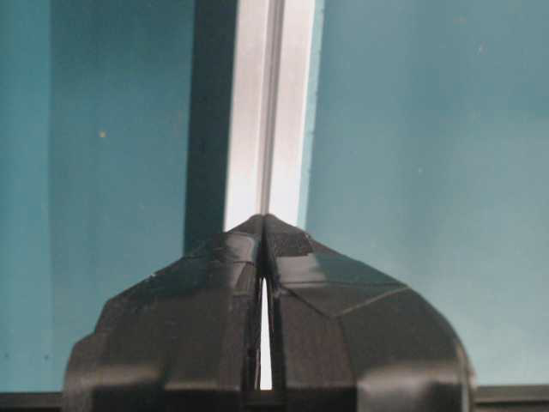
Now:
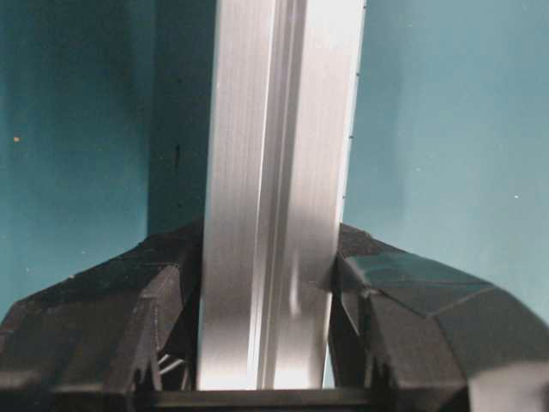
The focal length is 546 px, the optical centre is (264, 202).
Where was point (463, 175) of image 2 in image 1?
[385, 157]
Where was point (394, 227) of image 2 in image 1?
[342, 190]
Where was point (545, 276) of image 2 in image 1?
[443, 223]
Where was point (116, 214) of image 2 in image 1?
[164, 182]
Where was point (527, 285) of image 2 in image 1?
[431, 229]
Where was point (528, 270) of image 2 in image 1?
[431, 219]
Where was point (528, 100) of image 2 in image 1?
[425, 109]
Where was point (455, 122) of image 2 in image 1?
[379, 123]
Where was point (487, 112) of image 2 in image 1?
[399, 117]
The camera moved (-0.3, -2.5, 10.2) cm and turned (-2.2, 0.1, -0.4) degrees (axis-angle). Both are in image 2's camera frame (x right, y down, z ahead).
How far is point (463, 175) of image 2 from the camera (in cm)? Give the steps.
Same point in image 1: (385, 157)
Lens distortion: small
With the camera's turn undone = (385, 157) rotated by (2.2, -0.1, 0.4) degrees = (385, 137)
Disparity in x = 385 - 463 = -78 px
Pixels from centre = 385 - 264 = 121 px
Depth = (focal length * move right - pixels from centre * move ahead) / disparity = (546 * (-0.3) - 121 * 10.2) / (-78) = (-163.8 - 1234.2) / (-78) = -1398 / (-78) = 17.9 cm
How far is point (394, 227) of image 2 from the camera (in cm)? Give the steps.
Same point in image 1: (342, 190)
Lens distortion: small
With the camera's turn undone = (342, 190) rotated by (2.2, -0.1, 0.4) degrees = (341, 170)
Disparity in y = 170 - 227 = -57 px
Pixels from centre = 170 - 202 = -32 px
Depth = (focal length * move down - pixels from centre * move ahead) / disparity = (546 * (-2.5) - (-32) * 10.2) / (-57) = (-1365 - (-326.4)) / (-57) = -1038.6 / (-57) = 18.2 cm
